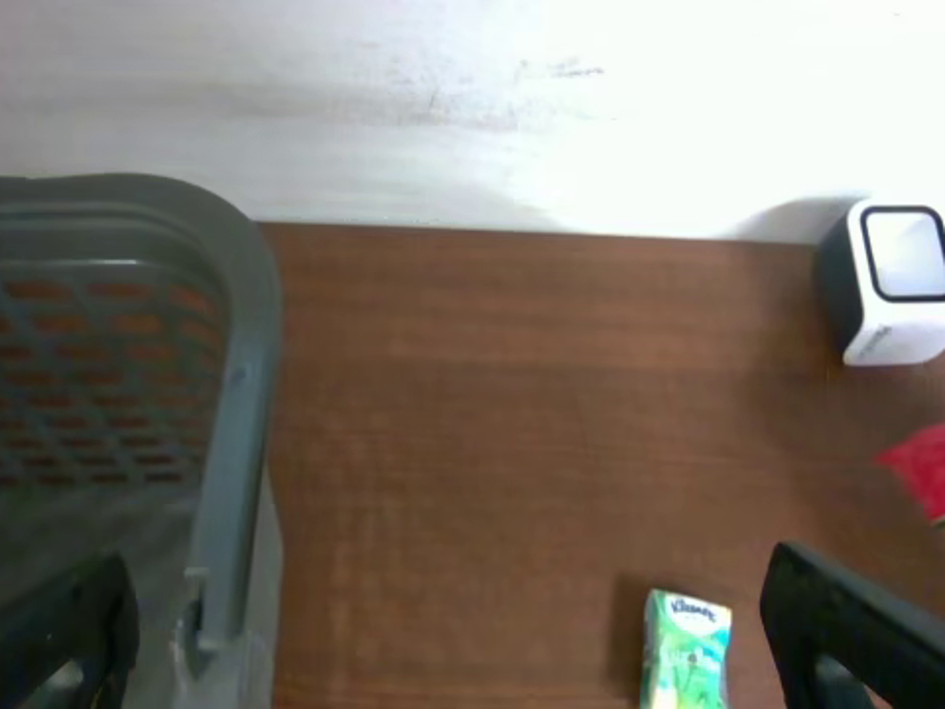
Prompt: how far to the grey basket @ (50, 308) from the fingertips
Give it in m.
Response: 0.263 m

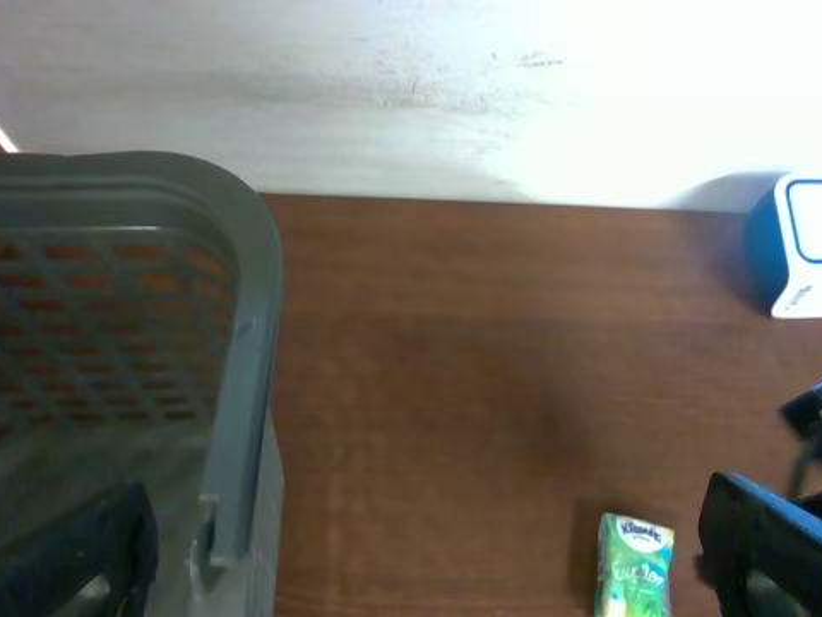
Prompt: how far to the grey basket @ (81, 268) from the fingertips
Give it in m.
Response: 0.262 m

